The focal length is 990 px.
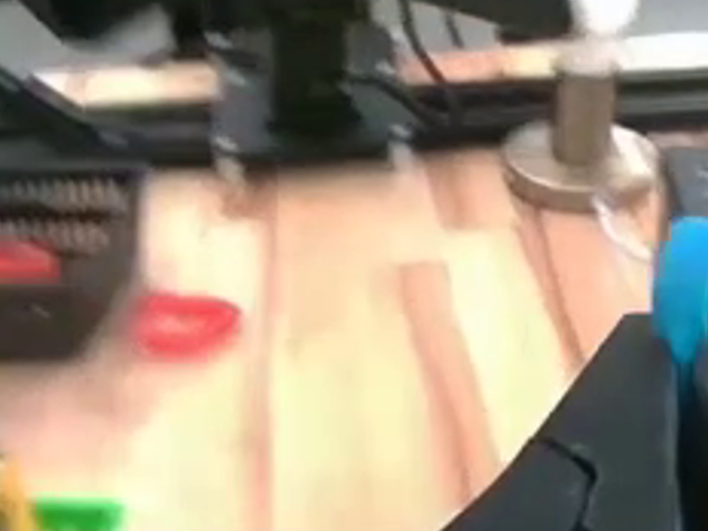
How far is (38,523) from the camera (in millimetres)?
337

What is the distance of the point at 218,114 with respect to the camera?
0.68 metres

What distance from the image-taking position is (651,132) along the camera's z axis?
66.6 cm

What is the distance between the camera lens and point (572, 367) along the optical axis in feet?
1.53

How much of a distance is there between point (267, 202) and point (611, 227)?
8.22 inches

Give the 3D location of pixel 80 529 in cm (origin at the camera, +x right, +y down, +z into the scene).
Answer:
(-8.3, 8.3, 35.1)

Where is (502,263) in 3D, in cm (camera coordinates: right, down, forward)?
(8.3, -0.1, 54.5)

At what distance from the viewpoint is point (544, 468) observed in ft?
0.23

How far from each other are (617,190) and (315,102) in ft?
0.68

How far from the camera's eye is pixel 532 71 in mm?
742

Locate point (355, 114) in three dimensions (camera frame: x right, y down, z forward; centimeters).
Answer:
(0.4, -10.0, 66.4)

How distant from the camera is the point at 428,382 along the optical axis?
1.537 feet

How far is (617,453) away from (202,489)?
376mm

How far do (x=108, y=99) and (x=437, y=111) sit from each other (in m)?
0.24

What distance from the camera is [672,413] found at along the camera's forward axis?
0.08 metres

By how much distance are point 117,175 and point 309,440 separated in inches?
8.05

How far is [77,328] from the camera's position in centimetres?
49.7

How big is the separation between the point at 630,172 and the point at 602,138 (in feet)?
0.09
